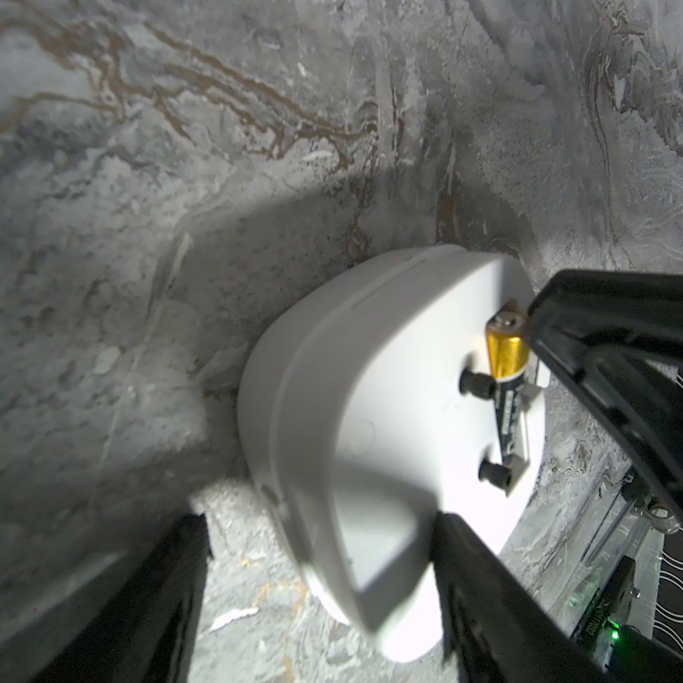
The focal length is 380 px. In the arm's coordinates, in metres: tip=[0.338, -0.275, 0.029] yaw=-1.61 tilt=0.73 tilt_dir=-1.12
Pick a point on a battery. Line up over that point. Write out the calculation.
Battery: pixel (509, 385)
Where the gripper would land: (321, 539)
Offset right in the picture ≈ 0.047 m
Offset up in the picture ≈ 0.033 m
Picture right, in the arm's axes = (cos(yaw), sin(yaw)) = (cos(-1.61), sin(-1.61)) = (-0.039, -0.999)
Picture up, in the arm's axes = (-sin(yaw), cos(yaw)) = (0.999, -0.039)
Move = offset right · picture right + offset up · picture up = 0.047 · (-0.039, -0.999) + 0.033 · (0.999, -0.039) = (0.031, -0.048) m
New position = tip + move = (0.338, -0.275) + (0.031, -0.048) = (0.369, -0.323) m
Distance to move = √(0.031² + (-0.048)²) = 0.057 m
Lined up already (within 0.02 m)? 0.057 ≥ 0.02, so no
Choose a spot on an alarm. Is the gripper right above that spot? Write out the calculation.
Alarm: pixel (361, 425)
Where the gripper would land: (321, 539)
Offset right in the picture ≈ -0.004 m
Offset up in the picture ≈ 0.035 m
Picture right, in the arm's axes = (cos(yaw), sin(yaw)) = (cos(-1.61), sin(-1.61)) = (-0.039, -0.999)
Picture up, in the arm's axes = (-sin(yaw), cos(yaw)) = (0.999, -0.039)
Move = offset right · picture right + offset up · picture up = -0.004 · (-0.039, -0.999) + 0.035 · (0.999, -0.039) = (0.035, 0.003) m
New position = tip + move = (0.338, -0.275) + (0.035, 0.003) = (0.373, -0.272) m
Distance to move = √(0.035² + 0.003²) = 0.035 m
Lined up (within 0.02 m)? 0.035 ≥ 0.02, so no
